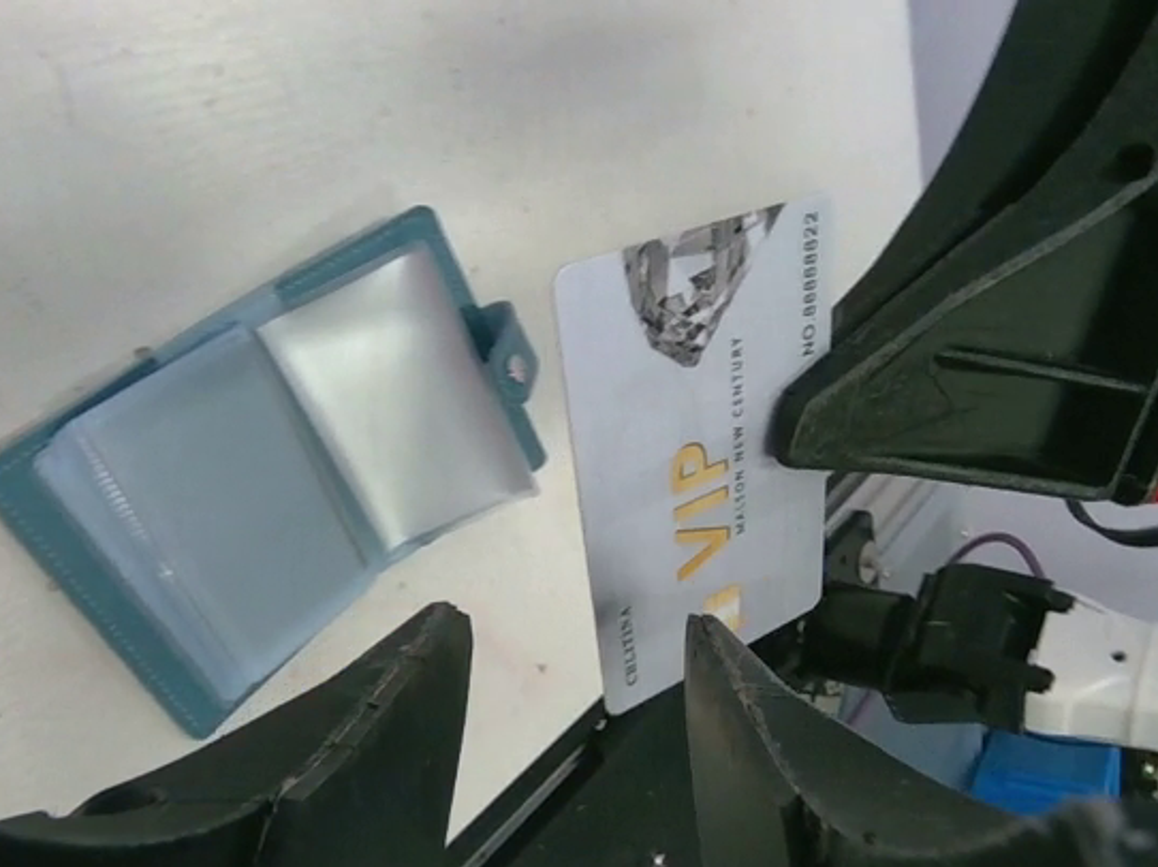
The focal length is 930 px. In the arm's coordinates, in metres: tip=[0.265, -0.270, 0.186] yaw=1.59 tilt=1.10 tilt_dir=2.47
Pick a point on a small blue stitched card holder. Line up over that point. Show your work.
Small blue stitched card holder: at (310, 436)
Where the gripper would land: (112, 533)
Offset right in the picture ≈ 0.060 m
Offset up in the picture ≈ 0.026 m
Picture right, in the arm's axes = (cos(yaw), sin(yaw)) = (cos(1.59), sin(1.59)) = (-0.019, 1.000)
Picture up, in the arm's axes = (-sin(yaw), cos(yaw)) = (-1.000, -0.019)
Move = offset right * picture right + offset up * picture up = 0.060 * (-0.019, 1.000) + 0.026 * (-1.000, -0.019) = (-0.027, 0.060) m
New position = tip + move = (0.265, -0.270) + (-0.027, 0.060) = (0.238, -0.210) m
Distance to move = sqrt((-0.027)^2 + 0.060^2) = 0.066 m
Lined up already (within 0.02 m)? 0.066 >= 0.02, so no
